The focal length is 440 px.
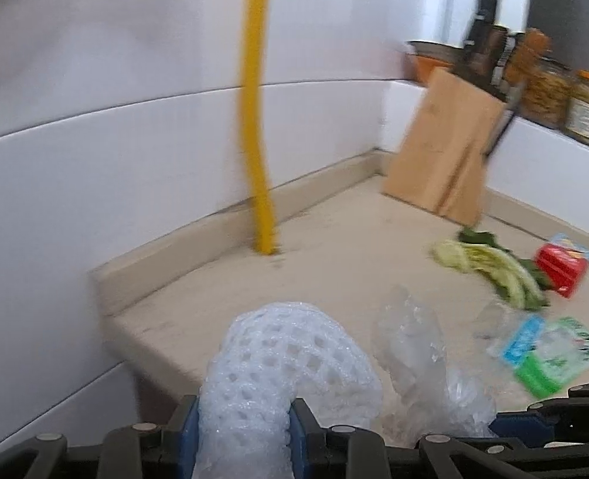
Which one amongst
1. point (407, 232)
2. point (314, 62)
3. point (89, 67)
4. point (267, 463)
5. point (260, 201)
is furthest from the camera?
point (407, 232)

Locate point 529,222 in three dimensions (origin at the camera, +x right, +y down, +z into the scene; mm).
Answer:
(384, -40, 642)

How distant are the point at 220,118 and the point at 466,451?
37.5cm

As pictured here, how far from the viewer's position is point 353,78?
1.981ft

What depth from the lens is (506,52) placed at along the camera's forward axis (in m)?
0.523

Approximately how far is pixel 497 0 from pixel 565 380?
0.669 meters

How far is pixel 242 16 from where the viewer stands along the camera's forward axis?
14.90 inches

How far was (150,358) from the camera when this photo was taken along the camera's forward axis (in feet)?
1.060

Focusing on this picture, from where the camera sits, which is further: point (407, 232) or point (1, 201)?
point (407, 232)

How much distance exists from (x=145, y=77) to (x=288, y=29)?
19.7 centimetres

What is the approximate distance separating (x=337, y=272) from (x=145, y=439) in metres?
0.371

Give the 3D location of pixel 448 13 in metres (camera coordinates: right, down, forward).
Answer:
(0.315, -0.457, 0.755)

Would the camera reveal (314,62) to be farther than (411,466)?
Yes

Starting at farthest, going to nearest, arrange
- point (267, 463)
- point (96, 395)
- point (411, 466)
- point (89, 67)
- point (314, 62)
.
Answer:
point (314, 62) → point (96, 395) → point (89, 67) → point (267, 463) → point (411, 466)

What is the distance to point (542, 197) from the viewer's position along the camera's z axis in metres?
0.630

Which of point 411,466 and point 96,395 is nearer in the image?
point 411,466

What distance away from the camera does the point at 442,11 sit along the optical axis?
2.419 ft

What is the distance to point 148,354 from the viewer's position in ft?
1.059

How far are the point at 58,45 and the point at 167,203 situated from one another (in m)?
0.180

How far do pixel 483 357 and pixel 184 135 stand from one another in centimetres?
33.0

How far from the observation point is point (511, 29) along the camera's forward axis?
0.660m

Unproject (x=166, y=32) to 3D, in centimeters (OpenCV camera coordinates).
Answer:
(-9.6, -16.9, 31.3)

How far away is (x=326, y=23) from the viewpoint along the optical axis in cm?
49.9
